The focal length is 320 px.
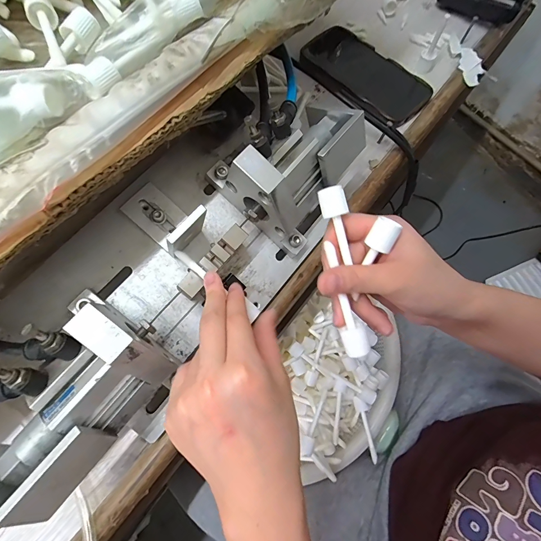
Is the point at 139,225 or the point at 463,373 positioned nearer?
the point at 139,225

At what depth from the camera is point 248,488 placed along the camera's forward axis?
0.576ft

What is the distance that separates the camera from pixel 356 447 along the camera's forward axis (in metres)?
0.422

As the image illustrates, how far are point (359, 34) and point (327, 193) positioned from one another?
362mm

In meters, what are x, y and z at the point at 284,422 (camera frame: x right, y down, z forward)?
(0.008, 0.088, 0.185)

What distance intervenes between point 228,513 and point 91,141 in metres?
0.229

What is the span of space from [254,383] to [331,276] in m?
0.081

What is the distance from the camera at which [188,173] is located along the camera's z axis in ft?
0.955

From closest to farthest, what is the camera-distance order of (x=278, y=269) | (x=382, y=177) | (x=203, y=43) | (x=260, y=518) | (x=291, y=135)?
1. (x=260, y=518)
2. (x=203, y=43)
3. (x=291, y=135)
4. (x=278, y=269)
5. (x=382, y=177)

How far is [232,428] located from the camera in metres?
0.173

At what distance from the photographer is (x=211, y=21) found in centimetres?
22.2

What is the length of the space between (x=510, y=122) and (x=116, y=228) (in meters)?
1.503

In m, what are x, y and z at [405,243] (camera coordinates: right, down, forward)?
(0.095, -0.019, 0.223)

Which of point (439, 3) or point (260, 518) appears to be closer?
point (260, 518)

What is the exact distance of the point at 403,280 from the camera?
0.214 meters

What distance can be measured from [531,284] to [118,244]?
134.7 centimetres

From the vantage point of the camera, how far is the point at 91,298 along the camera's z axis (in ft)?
0.804

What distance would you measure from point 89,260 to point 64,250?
0.019 metres

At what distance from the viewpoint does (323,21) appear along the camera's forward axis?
1.469 ft

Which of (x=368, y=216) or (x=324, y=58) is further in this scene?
(x=324, y=58)

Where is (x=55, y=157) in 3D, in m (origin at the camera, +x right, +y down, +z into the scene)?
(-0.121, -0.064, 0.179)

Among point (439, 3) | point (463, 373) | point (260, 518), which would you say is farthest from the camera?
point (439, 3)

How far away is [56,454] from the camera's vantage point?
0.186m
